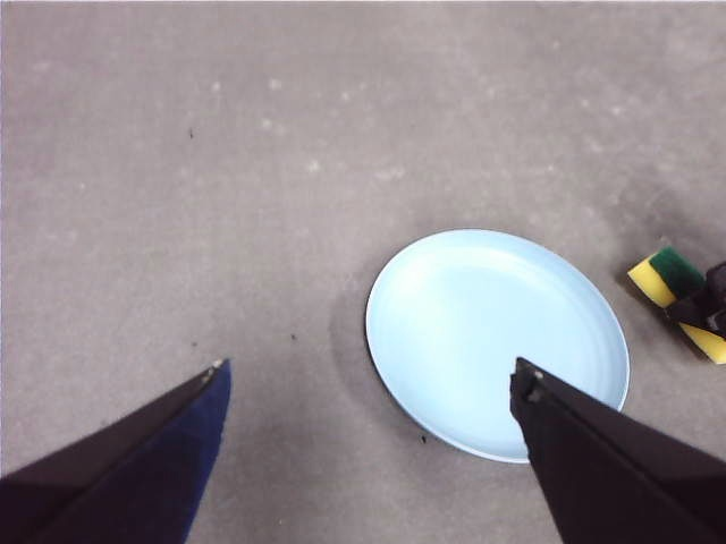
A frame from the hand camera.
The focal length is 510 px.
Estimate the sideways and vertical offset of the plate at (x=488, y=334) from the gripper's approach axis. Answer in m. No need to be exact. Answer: It's 0.09 m right and 0.12 m down in the gripper's frame.
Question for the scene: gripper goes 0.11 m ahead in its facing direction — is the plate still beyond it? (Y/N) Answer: Y.
